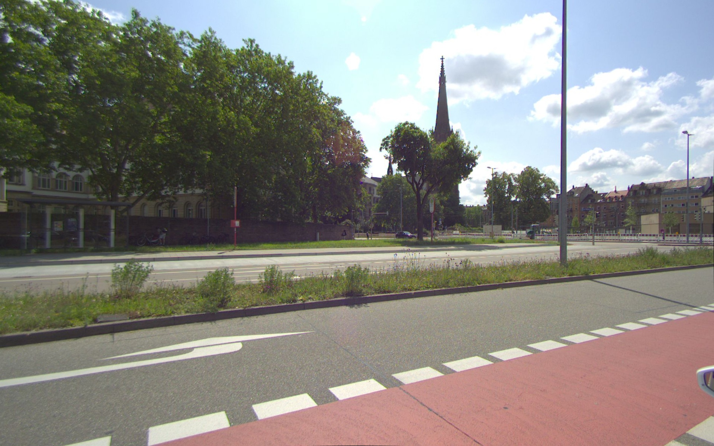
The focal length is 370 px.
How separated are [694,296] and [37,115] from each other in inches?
1217

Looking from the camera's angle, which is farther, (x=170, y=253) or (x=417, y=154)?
(x=417, y=154)

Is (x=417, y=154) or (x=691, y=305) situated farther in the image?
(x=417, y=154)

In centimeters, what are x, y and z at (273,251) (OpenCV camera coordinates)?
(-464, 134, 1976)

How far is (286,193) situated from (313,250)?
18.6 meters

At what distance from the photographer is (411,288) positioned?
7.75 m

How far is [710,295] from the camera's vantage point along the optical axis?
26.9 feet

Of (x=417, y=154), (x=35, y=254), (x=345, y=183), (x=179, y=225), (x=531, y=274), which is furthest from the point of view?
(x=345, y=183)

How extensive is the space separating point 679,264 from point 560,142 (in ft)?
23.3

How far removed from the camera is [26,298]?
5493mm

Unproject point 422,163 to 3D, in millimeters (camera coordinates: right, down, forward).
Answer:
(5901, -5659, 34538)

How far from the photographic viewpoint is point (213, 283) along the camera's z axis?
6.15 meters

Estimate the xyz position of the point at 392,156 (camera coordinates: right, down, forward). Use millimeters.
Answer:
(3073, -6159, 34049)

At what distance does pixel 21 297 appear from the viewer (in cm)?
559

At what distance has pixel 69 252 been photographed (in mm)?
17352

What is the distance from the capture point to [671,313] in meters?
6.37

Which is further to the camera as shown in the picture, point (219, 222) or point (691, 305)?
point (219, 222)

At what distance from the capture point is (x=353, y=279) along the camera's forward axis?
7128 mm

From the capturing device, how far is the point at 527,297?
7535 mm

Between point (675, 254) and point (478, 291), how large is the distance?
12739mm

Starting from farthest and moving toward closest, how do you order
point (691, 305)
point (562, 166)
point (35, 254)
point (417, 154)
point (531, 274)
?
1. point (417, 154)
2. point (35, 254)
3. point (562, 166)
4. point (531, 274)
5. point (691, 305)

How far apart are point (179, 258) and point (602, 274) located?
16.9 meters

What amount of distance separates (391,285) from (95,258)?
47.8 ft
